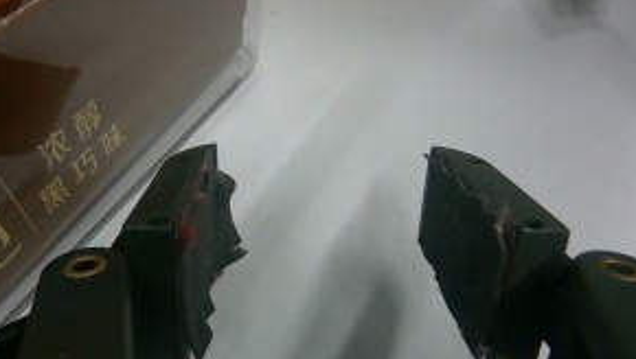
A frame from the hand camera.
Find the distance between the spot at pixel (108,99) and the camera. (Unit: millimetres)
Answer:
approx. 100 mm
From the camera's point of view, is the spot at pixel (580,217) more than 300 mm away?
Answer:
no
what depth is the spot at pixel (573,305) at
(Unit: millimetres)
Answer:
approx. 68 mm
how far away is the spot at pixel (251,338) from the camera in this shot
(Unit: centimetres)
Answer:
approx. 10.9 cm
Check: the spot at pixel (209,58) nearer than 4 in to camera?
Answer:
no
